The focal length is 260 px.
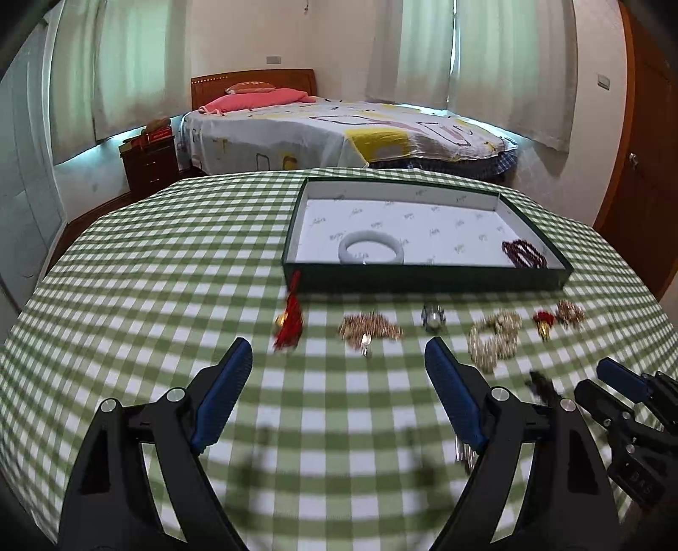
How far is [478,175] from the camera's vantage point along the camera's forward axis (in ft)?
3.581

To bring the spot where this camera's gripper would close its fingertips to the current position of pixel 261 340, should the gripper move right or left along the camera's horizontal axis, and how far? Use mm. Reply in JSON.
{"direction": "left", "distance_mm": 59}

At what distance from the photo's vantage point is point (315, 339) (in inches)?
7.60

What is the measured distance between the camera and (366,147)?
0.575m

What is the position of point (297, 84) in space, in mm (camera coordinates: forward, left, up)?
(2237, 447, 2016)

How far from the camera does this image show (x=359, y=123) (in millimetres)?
669

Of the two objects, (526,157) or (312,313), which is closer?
(312,313)

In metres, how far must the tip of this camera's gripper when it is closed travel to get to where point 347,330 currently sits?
0.067

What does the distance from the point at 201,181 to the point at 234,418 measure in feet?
1.866

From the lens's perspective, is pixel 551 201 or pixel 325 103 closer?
pixel 551 201

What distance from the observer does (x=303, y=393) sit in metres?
0.158

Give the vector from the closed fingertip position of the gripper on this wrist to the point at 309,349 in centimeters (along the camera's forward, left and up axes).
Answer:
(5.5, 2.1, -2.1)

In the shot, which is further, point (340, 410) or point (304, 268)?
point (304, 268)

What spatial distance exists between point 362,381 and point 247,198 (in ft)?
1.110

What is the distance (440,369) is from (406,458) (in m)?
0.078

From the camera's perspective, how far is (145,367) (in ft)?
0.513

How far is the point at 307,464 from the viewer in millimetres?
121

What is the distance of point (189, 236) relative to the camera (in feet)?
0.991

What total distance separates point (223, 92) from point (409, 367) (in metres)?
2.613

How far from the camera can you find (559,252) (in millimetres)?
243

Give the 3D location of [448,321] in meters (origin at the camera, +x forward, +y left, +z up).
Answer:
(0.209, -0.093, -0.041)

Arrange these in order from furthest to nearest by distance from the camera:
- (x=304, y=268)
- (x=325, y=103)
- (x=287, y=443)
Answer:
(x=325, y=103) > (x=304, y=268) > (x=287, y=443)

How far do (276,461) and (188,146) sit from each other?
214.5cm

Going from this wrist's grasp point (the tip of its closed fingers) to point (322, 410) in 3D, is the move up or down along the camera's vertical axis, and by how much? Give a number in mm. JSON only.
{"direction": "down", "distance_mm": 52}

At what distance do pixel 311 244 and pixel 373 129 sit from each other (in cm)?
47.7

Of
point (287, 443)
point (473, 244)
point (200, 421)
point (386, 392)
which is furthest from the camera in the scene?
point (473, 244)

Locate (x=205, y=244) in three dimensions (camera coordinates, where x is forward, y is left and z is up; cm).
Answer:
(28.8, 16.3, 3.5)
